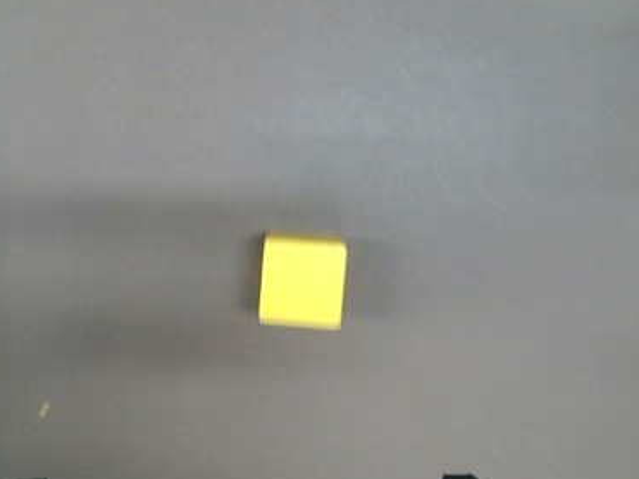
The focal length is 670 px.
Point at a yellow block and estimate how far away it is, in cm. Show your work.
Pixel: (303, 285)
Endpoints: (299, 327), (306, 236)
Span in pixels = sqrt((306 - 299)**2 + (327 - 236)**2) = 91 px
Physical span ~ 5.5 cm
Distance from the camera = focal length * physical span / span in pixels = 670 * 5.5 / 91 = 40.5 cm
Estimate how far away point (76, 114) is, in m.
0.43
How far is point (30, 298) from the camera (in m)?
0.45
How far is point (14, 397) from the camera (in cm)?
45.8
